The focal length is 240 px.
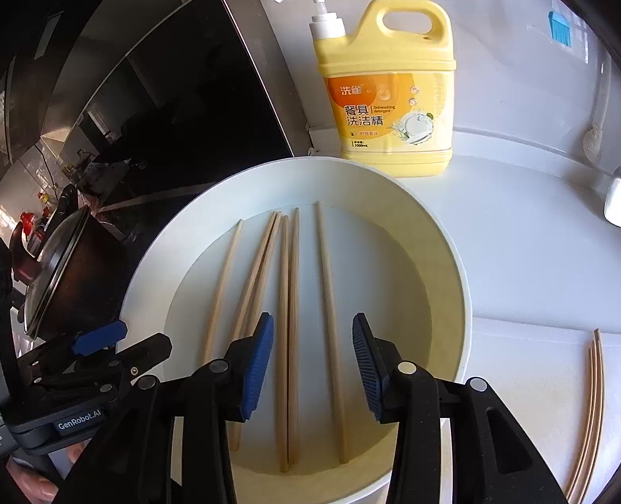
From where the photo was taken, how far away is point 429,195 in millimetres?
256

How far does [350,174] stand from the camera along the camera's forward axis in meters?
0.20

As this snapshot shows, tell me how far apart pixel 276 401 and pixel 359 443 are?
7.0 centimetres

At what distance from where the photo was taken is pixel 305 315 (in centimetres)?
19.2

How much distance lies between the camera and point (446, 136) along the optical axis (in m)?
0.22

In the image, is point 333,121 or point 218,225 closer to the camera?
point 218,225

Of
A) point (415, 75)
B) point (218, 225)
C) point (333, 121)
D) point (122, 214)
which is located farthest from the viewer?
point (122, 214)

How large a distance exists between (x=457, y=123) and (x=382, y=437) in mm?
367

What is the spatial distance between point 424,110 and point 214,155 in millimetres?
296

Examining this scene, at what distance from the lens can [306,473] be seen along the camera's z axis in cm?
11.8

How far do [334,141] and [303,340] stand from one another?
0.950 feet

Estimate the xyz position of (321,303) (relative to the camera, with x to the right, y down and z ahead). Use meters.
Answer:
(0.009, 0.041, 0.194)

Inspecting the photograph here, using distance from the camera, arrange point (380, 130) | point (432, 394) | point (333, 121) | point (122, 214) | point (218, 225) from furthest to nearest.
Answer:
point (122, 214) > point (333, 121) > point (218, 225) > point (380, 130) > point (432, 394)

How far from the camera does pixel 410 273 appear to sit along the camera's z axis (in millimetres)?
188

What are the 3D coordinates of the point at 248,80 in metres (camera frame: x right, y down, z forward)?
(-0.070, -0.195, 0.220)

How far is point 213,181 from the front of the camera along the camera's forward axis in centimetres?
39.1

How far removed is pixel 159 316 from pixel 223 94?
0.27 meters

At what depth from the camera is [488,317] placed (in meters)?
0.16

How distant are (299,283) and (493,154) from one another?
0.32 metres

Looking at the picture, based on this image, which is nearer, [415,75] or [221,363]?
[221,363]

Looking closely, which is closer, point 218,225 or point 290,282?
point 290,282

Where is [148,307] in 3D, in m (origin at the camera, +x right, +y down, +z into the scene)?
(-0.172, 0.056, 0.212)

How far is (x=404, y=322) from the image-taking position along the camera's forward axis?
168 mm
